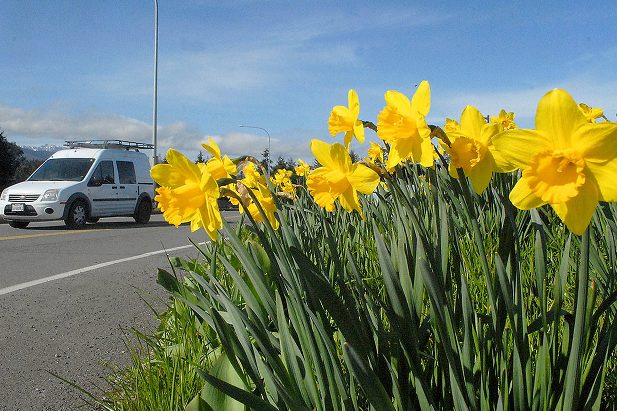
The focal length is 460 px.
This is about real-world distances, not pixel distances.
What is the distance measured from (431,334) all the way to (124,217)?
14722mm

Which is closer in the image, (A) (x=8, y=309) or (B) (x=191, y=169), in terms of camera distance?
(B) (x=191, y=169)

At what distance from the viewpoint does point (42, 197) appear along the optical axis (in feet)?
31.0

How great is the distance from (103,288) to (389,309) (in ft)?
12.5

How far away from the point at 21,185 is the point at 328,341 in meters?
10.7

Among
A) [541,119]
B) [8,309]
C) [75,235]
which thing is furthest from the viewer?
[75,235]

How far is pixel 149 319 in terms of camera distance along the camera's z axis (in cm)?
312

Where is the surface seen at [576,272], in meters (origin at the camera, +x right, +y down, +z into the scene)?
(0.70, 0.18, 1.21)

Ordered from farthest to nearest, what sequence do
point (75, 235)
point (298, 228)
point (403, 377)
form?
point (75, 235), point (298, 228), point (403, 377)

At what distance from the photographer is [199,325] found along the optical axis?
6.10ft

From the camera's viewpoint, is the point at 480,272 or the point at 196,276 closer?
the point at 196,276

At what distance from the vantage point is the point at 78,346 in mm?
2660

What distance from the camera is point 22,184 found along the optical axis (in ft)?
32.2

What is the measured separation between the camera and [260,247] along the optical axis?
7.10 ft

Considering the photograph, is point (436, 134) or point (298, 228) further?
point (298, 228)

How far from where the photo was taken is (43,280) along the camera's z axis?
441 cm

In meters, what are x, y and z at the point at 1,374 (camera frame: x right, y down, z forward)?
(-1.51, 0.83, 2.28)

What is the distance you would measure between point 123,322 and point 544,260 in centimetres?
284

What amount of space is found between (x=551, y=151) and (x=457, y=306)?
1.61ft

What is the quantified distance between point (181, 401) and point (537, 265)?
1.12 meters

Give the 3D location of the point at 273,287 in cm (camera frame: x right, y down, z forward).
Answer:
(-15, 35, 197)

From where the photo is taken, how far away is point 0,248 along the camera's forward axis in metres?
6.48

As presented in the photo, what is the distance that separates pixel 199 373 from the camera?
30.6 inches
